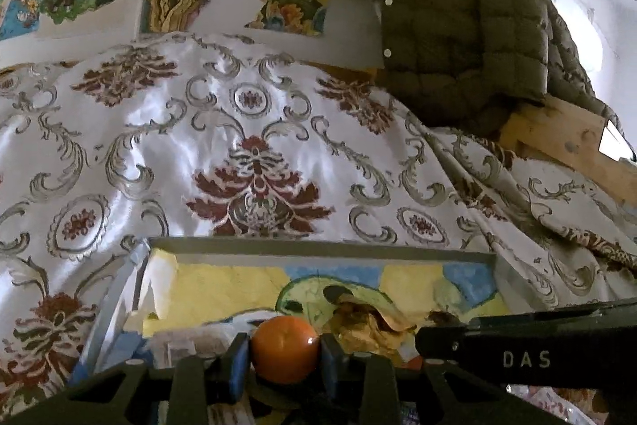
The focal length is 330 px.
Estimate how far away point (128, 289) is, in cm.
21.7
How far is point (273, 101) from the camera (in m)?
0.455
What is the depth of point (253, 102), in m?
0.441
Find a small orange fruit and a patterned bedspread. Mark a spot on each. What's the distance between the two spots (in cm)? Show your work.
Small orange fruit: at (283, 345), depth ≈ 13.9 cm
Patterned bedspread: at (182, 133), depth ≈ 37.1 cm
Offset across the image ≈ 22.9 cm
Depth offset = 37.1 − 13.9 = 23.2 cm
Total distance = √(offset across the image² + depth offset²) = √(22.9² + 23.2²) = 32.6 cm
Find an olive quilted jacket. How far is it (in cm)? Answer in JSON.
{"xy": [474, 39], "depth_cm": 49.6}
